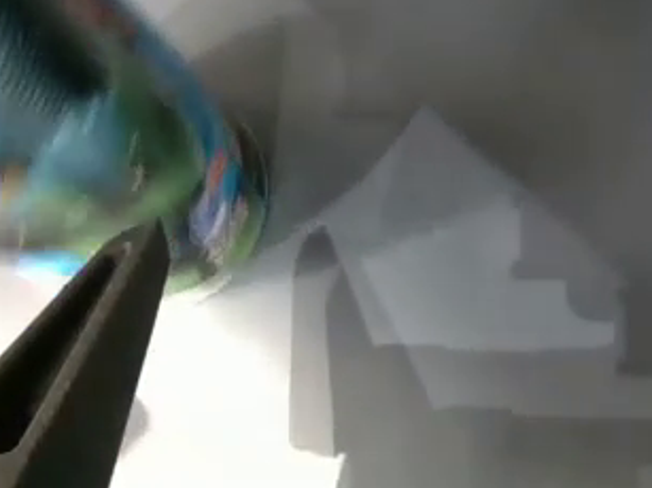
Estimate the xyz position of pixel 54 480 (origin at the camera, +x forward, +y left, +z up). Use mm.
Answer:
(83, 31, -27)

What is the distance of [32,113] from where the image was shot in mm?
104

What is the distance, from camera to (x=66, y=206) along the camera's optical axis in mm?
123

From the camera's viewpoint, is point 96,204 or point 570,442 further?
point 570,442

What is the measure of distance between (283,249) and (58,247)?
9.1cm

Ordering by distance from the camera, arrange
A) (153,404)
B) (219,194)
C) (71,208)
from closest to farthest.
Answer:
(71,208) → (219,194) → (153,404)

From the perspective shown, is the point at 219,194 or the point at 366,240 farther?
the point at 366,240

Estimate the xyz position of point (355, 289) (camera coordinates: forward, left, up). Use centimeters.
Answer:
(21.1, -0.9, -1.4)

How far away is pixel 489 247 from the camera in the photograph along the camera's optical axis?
0.687 feet

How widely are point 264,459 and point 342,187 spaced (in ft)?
0.28

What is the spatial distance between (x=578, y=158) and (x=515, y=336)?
0.197ft

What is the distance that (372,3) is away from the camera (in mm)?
235

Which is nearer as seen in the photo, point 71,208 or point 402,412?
point 71,208

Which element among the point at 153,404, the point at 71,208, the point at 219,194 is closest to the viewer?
the point at 71,208

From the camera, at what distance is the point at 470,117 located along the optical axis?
0.727 feet

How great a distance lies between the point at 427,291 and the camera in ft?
0.68

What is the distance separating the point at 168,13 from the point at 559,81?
13.1 centimetres

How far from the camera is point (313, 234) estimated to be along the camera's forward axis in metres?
0.22

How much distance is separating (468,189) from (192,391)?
0.10 m

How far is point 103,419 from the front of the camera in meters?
0.10

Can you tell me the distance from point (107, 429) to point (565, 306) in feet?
0.47

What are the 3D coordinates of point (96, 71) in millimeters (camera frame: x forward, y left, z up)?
(113, 35, 27)

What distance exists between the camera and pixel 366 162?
222mm
